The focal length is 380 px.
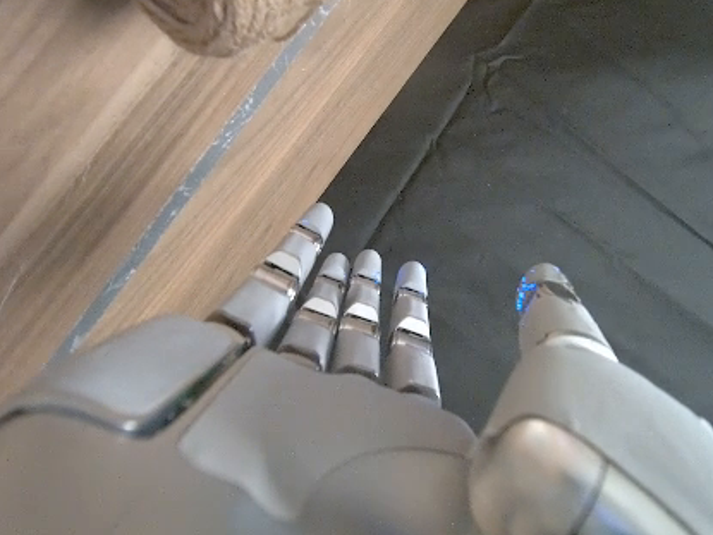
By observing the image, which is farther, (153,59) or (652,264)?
(652,264)

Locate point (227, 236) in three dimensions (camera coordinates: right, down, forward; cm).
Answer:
(-11.6, -2.5, 36.2)

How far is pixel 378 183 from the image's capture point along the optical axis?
518 millimetres

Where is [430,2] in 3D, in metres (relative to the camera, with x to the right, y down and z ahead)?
(0.082, -0.265, 0.424)

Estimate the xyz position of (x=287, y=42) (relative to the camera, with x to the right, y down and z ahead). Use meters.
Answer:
(-0.043, -0.133, 0.256)

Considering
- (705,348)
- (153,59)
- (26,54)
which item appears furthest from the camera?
(705,348)

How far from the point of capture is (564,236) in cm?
49.5

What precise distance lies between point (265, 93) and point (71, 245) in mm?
144

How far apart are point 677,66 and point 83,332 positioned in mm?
709

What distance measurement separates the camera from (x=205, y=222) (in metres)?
0.311

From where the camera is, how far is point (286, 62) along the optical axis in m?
0.270

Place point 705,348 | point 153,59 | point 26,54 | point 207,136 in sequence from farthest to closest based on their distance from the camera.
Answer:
1. point 705,348
2. point 207,136
3. point 153,59
4. point 26,54

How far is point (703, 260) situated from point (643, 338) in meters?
0.124

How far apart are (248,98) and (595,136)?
458 mm

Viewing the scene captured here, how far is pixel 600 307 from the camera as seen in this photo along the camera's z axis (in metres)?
0.490

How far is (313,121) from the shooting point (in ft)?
1.188

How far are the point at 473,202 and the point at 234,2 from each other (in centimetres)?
44.1

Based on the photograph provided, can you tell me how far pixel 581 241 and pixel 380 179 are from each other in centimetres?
28.1

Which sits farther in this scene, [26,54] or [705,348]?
[705,348]

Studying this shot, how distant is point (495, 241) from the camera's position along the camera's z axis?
503 mm

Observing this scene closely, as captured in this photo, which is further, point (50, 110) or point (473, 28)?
point (473, 28)

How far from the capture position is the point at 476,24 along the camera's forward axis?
0.516 meters

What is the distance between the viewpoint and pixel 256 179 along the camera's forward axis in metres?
0.341
